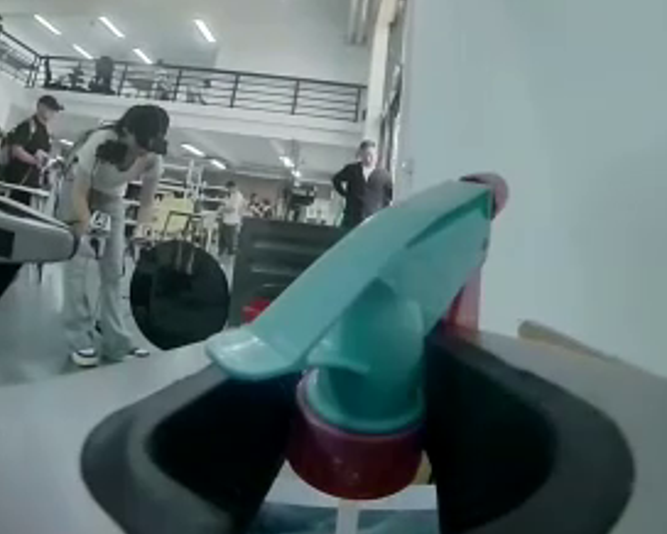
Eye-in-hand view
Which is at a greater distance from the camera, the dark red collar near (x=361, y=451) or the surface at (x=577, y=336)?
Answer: The surface at (x=577, y=336)
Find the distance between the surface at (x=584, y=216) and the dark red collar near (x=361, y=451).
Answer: 59.2 centimeters
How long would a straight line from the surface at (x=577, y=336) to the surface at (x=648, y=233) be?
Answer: 20.9 centimeters
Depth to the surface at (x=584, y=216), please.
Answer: 52.0 centimeters
